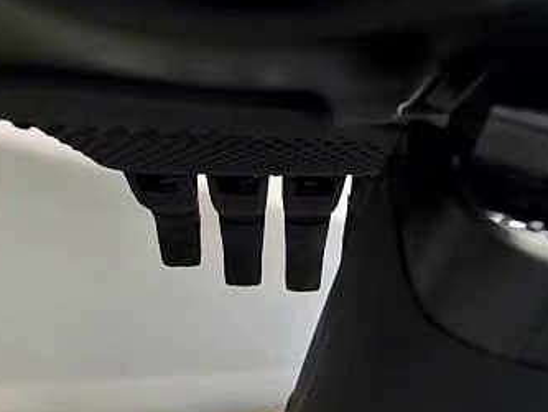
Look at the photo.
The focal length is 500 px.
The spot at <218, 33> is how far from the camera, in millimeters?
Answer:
53 millimeters.
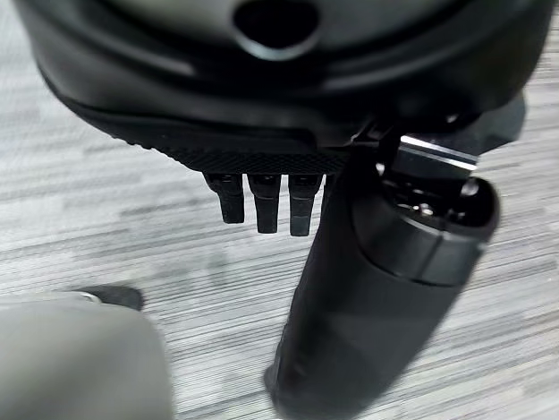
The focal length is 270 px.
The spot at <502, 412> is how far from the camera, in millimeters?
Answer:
584 millimeters.
